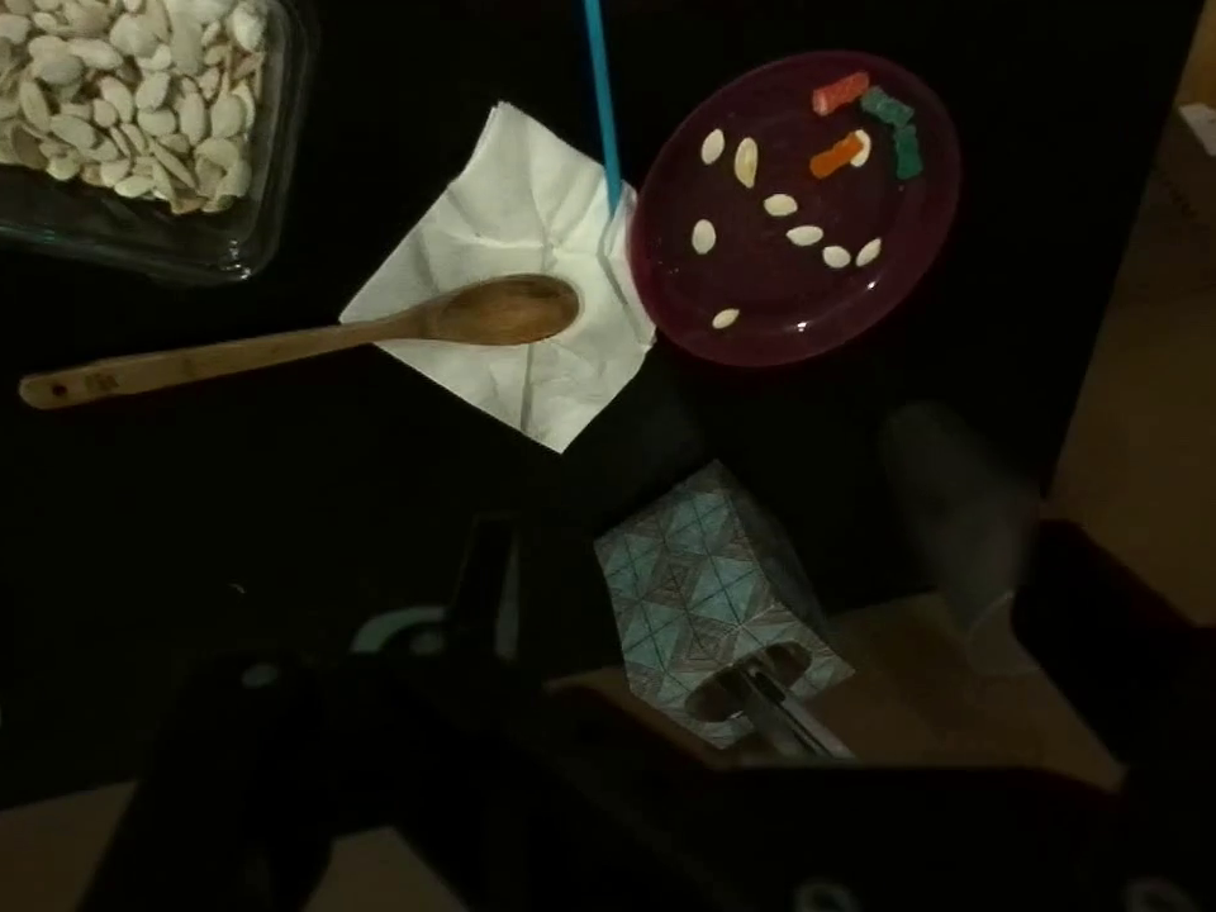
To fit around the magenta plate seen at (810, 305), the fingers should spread 18.7 centimetres.
